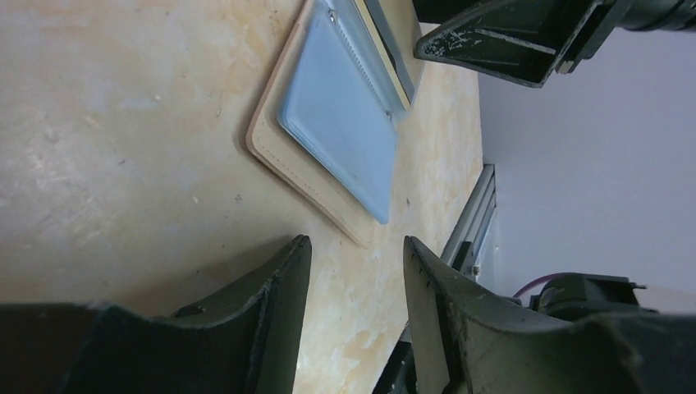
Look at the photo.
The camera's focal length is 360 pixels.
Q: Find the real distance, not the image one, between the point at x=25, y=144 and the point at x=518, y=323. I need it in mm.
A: 105 millimeters.
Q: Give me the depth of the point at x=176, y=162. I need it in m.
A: 0.103 meters.
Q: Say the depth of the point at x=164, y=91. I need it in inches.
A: 3.9 inches.
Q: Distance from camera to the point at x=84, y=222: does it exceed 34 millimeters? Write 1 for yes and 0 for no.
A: 1
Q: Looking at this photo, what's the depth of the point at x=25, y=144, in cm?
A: 7.4 centimeters.
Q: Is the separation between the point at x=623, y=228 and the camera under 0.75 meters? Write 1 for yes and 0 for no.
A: 1
